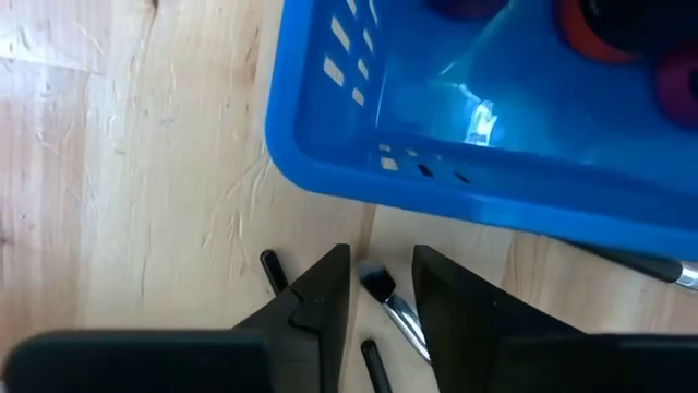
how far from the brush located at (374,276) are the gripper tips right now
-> 0.8 centimeters
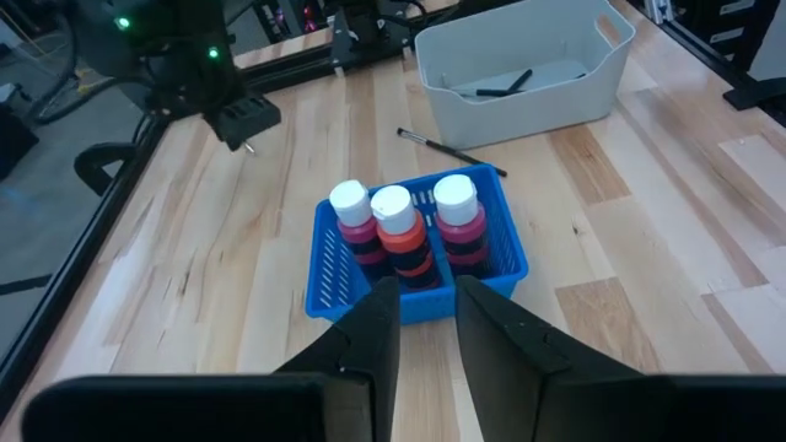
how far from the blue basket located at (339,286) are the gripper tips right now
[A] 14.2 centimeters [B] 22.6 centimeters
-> [B] 22.6 centimeters
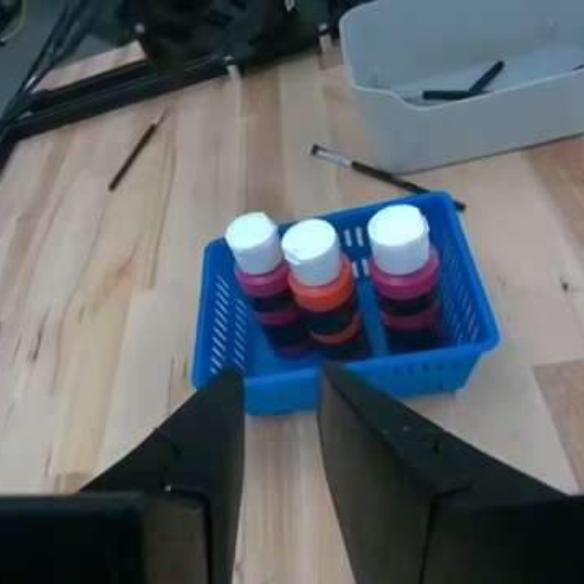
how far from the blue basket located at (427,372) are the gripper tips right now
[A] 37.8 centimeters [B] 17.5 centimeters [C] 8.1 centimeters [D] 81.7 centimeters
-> [B] 17.5 centimeters
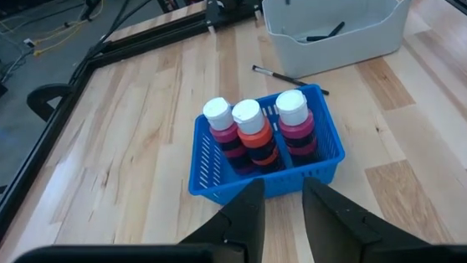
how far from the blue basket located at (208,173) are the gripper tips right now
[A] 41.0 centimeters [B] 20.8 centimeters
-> [B] 20.8 centimeters
